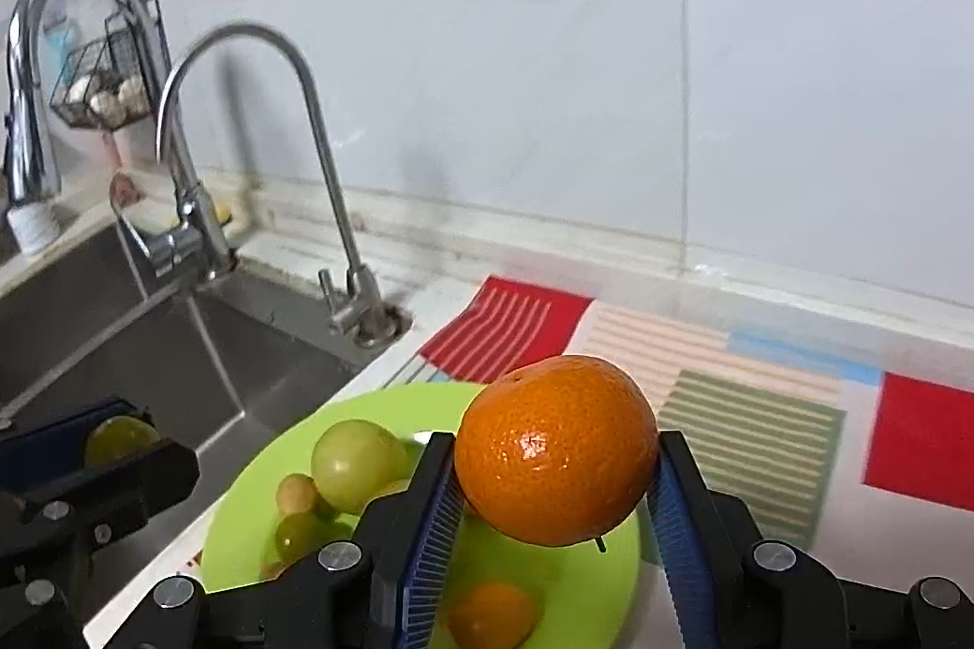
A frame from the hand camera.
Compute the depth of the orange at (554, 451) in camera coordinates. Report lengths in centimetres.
9.9 centimetres.
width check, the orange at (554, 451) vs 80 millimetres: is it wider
No.
